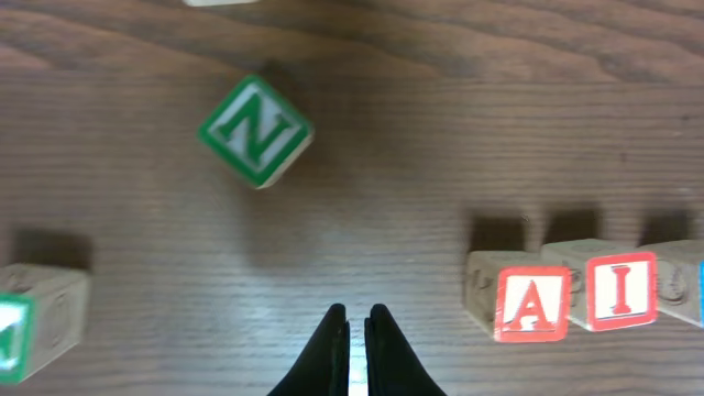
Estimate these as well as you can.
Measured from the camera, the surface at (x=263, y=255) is 6 in away.
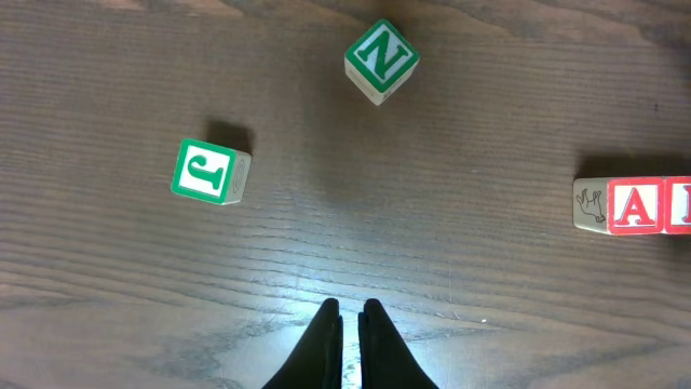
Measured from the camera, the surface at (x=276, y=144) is 8 in away.
